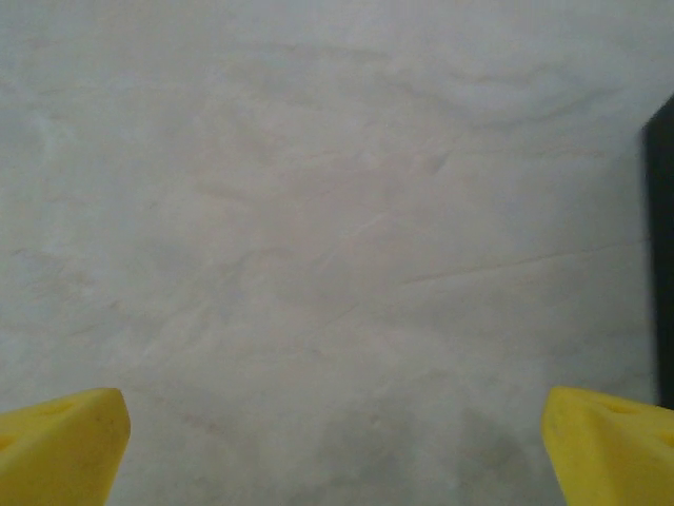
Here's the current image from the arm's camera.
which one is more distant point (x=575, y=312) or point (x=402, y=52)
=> Point (x=402, y=52)
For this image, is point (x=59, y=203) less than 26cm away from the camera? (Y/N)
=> Y
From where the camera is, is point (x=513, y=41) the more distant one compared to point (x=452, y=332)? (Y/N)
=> Y
